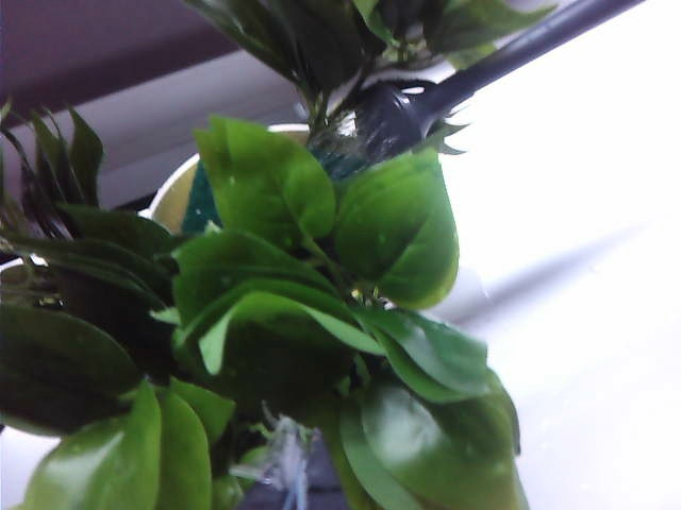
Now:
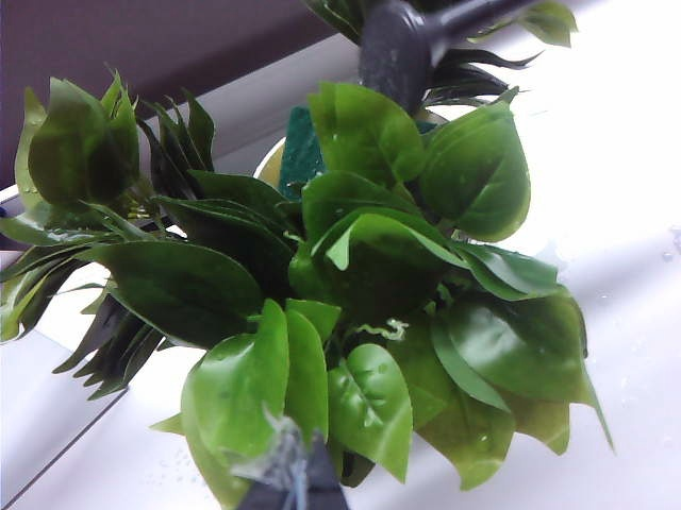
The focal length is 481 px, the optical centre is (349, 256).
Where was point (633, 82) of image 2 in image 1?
[557, 113]
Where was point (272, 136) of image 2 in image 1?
[185, 147]
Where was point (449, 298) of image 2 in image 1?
[366, 374]
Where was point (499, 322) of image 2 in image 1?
[421, 411]
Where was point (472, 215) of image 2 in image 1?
[393, 278]
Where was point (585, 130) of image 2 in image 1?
[511, 160]
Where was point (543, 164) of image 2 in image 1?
[469, 193]
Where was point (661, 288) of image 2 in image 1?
[582, 326]
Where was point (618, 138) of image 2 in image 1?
[542, 170]
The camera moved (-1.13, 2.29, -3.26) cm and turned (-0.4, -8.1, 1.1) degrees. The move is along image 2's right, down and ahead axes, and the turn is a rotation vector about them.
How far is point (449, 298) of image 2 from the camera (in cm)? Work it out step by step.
Match in image 1: (366, 374)
Lens distortion: small
Without the rotation = (366, 374) rotated by (0.4, 8.1, -1.1) degrees = (437, 371)
Shift in y = 371 − 298 = 73 px
Pixels from centre = 371 − 256 = 115 px
Depth = (focal length × move down − pixels from centre × move ahead) ÷ shift = (481 × 2.29 − 115 × (-3.26)) ÷ 73 = (1101.49 − (-374.9)) ÷ 73 = 1476.39 ÷ 73 = 20.2 cm
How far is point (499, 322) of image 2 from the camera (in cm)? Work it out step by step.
Match in image 1: (421, 411)
Lens distortion: small
Without the rotation = (421, 411) rotated by (0.4, 8.1, -1.1) degrees = (495, 410)
Shift in y = 410 − 322 = 88 px
Pixels from centre = 410 − 256 = 154 px
Depth = (focal length × move down − pixels from centre × move ahead) ÷ shift = (481 × 2.29 − 154 × (-3.26)) ÷ 88 = (1101.49 − (-502.04)) ÷ 88 = 1603.53 ÷ 88 = 18.2 cm
